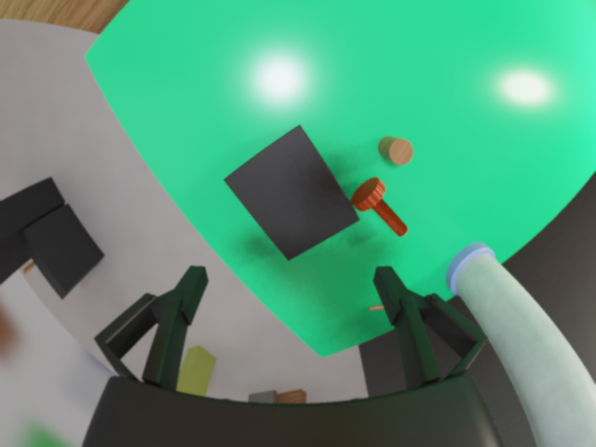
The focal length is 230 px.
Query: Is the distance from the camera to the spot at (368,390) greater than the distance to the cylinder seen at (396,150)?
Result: yes
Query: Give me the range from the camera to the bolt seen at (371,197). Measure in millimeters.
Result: The camera is 212 mm from the bolt seen at (371,197).
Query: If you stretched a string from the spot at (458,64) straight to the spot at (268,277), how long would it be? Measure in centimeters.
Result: The distance is about 35.7 cm.
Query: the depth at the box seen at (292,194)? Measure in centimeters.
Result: About 22.1 cm from the camera.
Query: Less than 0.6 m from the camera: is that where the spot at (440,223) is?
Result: yes
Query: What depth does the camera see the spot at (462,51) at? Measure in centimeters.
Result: The depth is 17.0 cm.
